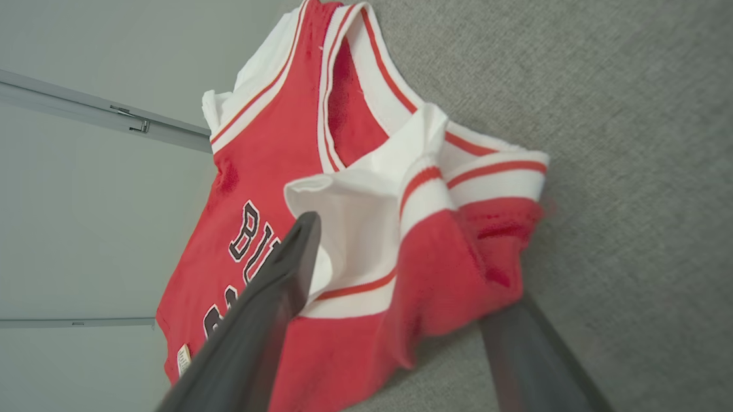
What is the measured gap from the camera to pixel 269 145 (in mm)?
225

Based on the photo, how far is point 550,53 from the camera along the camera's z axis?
0.104 meters

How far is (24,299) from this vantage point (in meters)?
0.944

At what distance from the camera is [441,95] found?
13.2 cm

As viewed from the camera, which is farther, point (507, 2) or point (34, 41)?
point (34, 41)

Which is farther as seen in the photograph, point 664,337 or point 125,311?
point 125,311

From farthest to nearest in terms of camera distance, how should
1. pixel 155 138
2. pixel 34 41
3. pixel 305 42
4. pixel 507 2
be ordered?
pixel 155 138
pixel 34 41
pixel 305 42
pixel 507 2

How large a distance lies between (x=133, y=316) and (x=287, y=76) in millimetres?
1398

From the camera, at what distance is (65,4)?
49.7 centimetres

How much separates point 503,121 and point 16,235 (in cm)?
114.7

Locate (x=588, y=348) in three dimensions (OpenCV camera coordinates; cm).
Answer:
(6.8, 4.4, 9.8)

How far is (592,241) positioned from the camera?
0.095 metres

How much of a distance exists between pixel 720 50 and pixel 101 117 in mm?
873

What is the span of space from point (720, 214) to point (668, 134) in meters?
0.024

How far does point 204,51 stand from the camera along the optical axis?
0.621 m

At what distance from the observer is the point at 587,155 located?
3.77 inches

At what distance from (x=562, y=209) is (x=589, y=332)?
0.038m

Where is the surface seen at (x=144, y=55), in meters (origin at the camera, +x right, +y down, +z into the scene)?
(-0.421, -0.286, 0.593)

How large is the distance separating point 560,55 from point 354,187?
0.083 metres

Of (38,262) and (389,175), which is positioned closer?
(389,175)

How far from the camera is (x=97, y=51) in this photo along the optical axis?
1.846ft

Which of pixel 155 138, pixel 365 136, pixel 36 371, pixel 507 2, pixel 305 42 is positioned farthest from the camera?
pixel 36 371

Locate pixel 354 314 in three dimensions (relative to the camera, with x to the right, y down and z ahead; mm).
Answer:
(-6, 48, 144)
